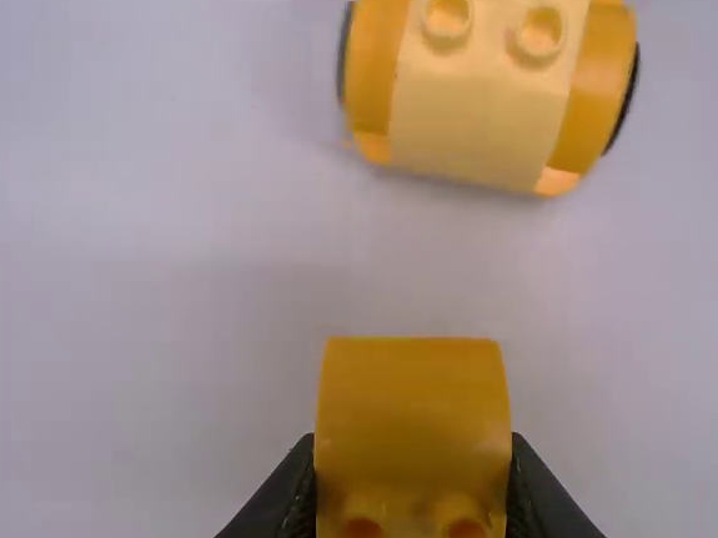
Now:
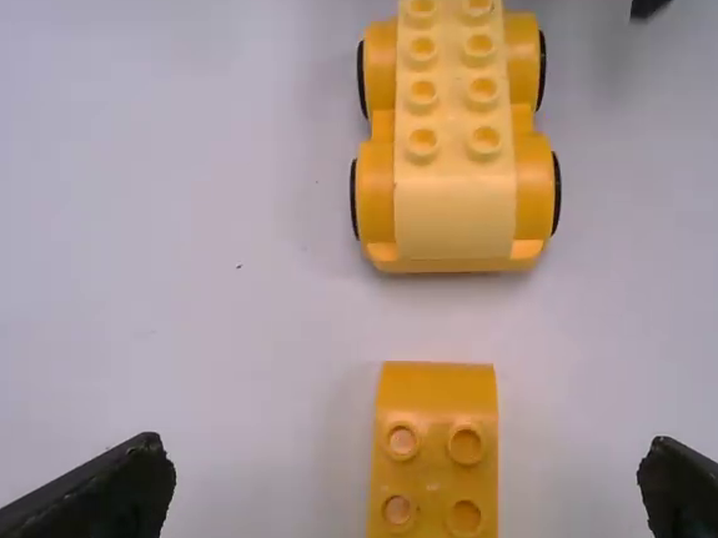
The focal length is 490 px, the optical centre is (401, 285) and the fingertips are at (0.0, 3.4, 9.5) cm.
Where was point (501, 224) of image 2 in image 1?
[533, 150]
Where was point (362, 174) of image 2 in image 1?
[358, 33]
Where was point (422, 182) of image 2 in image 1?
[436, 77]
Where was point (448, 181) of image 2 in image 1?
[473, 83]
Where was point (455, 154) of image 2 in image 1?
[491, 43]
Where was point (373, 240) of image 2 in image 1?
[361, 129]
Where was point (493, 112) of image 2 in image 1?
out of view
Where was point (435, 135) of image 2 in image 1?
[467, 7]
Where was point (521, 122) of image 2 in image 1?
out of view
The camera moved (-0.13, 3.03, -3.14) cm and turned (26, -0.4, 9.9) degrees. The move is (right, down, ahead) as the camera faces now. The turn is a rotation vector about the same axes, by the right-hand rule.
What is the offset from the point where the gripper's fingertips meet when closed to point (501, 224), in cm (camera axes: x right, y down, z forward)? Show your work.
In image 1: (533, 150)
Lens distortion: small
Corrected for the turn = (533, 150) rotated by (-26, 0.4, -9.9) degrees = (527, 355)
Shift in y = 355 - 224 = 131 px
Pixels from centre = 355 - 285 = 70 px
Depth = (focal length * move down - pixels from centre * move ahead) / shift = (490 * 3.03 - 70 * (-3.14)) / 131 = (1484.7 - (-219.8)) / 131 = 1704.5 / 131 = 13.0 cm
Right of the camera = (x - centre x) * depth / focal length = (501 - 401) * 13.0 / 490 = 2.7 cm
Down from the camera = (y - centre y) * depth / focal length = (224 - 285) * 13.0 / 490 = -1.6 cm
From the fingertips = (right, down, depth) - fingertips = (2.7, -1.6, 13.0) - (0.0, 3.4, 9.5) = (2.7, -5.0, 3.5) cm
Between the fingers? no
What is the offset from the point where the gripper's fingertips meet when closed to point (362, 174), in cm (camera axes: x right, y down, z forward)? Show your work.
In image 1: (358, 33)
Lens distortion: small
Corrected for the turn = (358, 33) rotated by (-26, 0.4, -9.9) degrees = (346, 283)
Shift in y = 283 - 174 = 109 px
Pixels from centre = 283 - 285 = -2 px
Depth = (focal length * move down - pixels from centre * move ahead) / shift = (490 * 3.03 - (-2) * (-3.14)) / 109 = (1484.7 - 6.28) / 109 = 1478.42 / 109 = 13.6 cm
Right of the camera = (x - centre x) * depth / focal length = (362 - 401) * 13.6 / 490 = -1.1 cm
Down from the camera = (y - centre y) * depth / focal length = (174 - 285) * 13.6 / 490 = -3.1 cm
From the fingertips = (right, down, depth) - fingertips = (-1.1, -3.1, 13.6) - (0.0, 3.4, 9.5) = (-1.1, -6.5, 4.1) cm
Between the fingers? no
